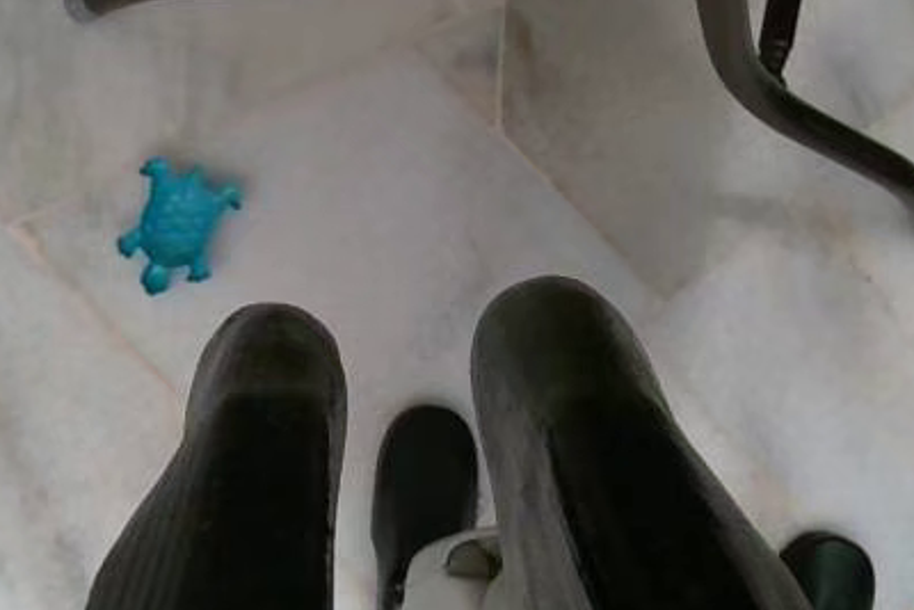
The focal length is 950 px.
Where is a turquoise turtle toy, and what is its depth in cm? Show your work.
Pixel: (174, 222)
Opposite edges: (145, 289), (198, 170)
Apparent size = √((198 - 145)² + (289 - 170)²) = 130 px
Actual size ≈ 8.8 cm
Depth = focal length × actual size / apparent size = 950 × 8.8 / 130 = 64.3 cm
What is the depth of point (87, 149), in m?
0.651
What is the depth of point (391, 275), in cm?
64.9
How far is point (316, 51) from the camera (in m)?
0.655
